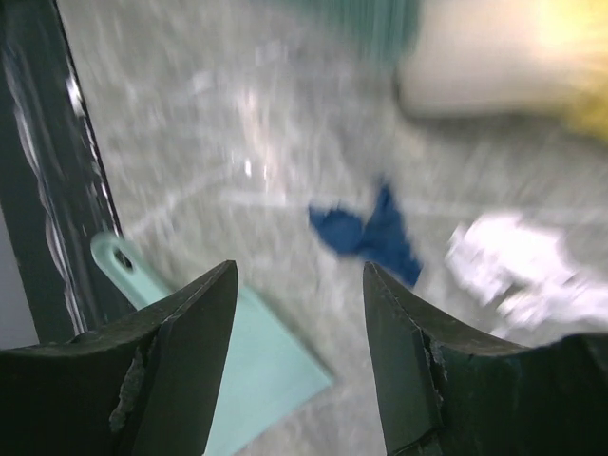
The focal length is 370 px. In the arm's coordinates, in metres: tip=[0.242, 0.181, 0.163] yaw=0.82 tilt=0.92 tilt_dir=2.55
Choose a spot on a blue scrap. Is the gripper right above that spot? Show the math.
Blue scrap: at (378, 241)
Where the gripper would land: (344, 254)
Gap right in the picture ~ 0.027 m
Gap up in the picture ~ 0.010 m
Picture right, in the arm's axes = (cos(yaw), sin(yaw)) = (cos(0.82), sin(0.82)) = (0.682, 0.731)
Picture up, in the arm's axes = (-sin(yaw), cos(yaw)) = (-0.731, 0.682)
Move = gap right * picture right + gap up * picture up = 0.027 * (0.682, 0.731) + 0.010 * (-0.731, 0.682) = (0.011, 0.027) m
New position = tip + move = (0.242, 0.181) + (0.011, 0.027) = (0.253, 0.208) m
Length of the move = sqrt(0.011**2 + 0.027**2) = 0.029 m
Lined up (within 0.02 m)? 0.029 >= 0.02, so no
